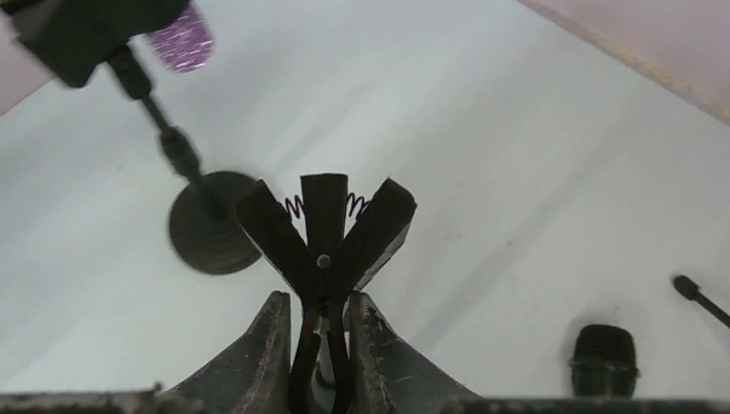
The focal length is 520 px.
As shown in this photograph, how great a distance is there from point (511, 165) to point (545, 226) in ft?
0.24

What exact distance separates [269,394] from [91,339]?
1.535 feet

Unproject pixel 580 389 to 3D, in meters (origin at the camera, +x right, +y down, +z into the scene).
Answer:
(0.167, 0.142, 0.408)

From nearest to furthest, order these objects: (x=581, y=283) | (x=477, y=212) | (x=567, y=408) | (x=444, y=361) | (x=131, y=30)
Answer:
(x=567, y=408), (x=131, y=30), (x=444, y=361), (x=581, y=283), (x=477, y=212)

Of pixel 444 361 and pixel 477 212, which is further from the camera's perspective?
pixel 477 212

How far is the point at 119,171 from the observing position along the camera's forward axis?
1.790ft

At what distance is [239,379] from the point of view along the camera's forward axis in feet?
0.26

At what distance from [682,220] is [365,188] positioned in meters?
0.30

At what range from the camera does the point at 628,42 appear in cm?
59.8

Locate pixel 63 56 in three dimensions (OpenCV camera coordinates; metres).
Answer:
(-0.158, -0.079, 0.265)

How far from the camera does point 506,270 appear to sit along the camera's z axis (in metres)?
0.48

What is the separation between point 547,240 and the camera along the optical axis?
1.628 feet

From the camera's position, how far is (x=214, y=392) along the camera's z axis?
7.2 cm

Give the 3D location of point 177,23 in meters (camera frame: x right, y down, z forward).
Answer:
(-0.108, -0.105, 0.297)

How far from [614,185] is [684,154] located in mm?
80

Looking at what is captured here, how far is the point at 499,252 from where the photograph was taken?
0.49m

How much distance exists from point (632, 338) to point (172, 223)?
418mm

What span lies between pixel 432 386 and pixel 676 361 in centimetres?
45.2

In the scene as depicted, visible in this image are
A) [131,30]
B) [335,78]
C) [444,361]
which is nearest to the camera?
[131,30]

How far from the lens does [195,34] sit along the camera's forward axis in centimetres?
31.4

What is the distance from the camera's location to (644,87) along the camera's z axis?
57.3cm

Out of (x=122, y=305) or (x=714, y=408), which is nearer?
(x=714, y=408)
